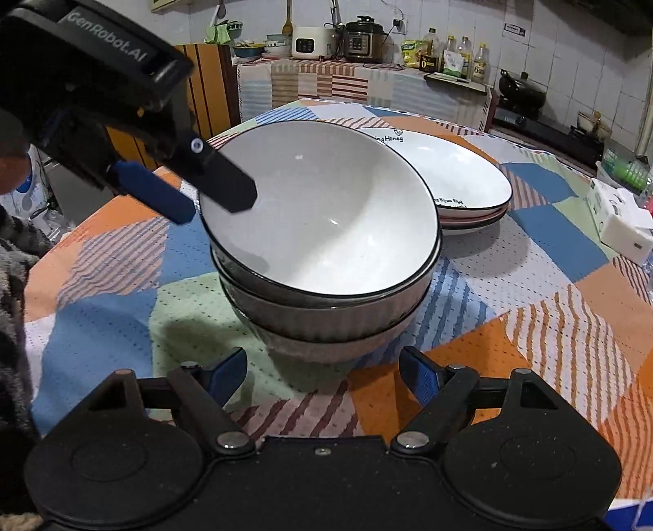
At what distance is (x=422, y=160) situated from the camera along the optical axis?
0.335 meters

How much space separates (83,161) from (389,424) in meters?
0.221

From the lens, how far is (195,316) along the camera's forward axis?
0.206m

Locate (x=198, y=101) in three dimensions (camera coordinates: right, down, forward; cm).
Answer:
(-29.7, -43.5, 59.6)

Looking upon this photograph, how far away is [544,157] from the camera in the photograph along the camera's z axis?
46.4 centimetres

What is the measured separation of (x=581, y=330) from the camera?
187mm

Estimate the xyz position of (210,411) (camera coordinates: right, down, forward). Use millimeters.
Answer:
(-27, 32, 66)

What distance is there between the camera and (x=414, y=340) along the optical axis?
0.191 m

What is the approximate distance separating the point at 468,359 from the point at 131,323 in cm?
24.3

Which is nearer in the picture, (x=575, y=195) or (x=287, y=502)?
(x=287, y=502)

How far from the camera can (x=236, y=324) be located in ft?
0.663

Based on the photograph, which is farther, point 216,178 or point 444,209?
point 444,209

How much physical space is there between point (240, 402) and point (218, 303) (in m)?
0.081

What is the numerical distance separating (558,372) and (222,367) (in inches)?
8.68

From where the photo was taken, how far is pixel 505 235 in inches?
10.86

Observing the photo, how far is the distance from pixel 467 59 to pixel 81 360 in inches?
71.10

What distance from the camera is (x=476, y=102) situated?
99.4 centimetres

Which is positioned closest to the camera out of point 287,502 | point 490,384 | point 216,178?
point 287,502

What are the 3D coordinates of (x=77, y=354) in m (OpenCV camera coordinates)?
(-0.190, 0.056, 0.176)

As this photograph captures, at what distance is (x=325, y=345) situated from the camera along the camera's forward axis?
12.7 centimetres

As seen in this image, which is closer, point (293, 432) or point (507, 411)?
point (507, 411)

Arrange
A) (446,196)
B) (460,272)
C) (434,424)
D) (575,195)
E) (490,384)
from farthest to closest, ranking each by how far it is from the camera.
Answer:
(575,195)
(446,196)
(460,272)
(490,384)
(434,424)

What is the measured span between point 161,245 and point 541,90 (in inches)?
64.81
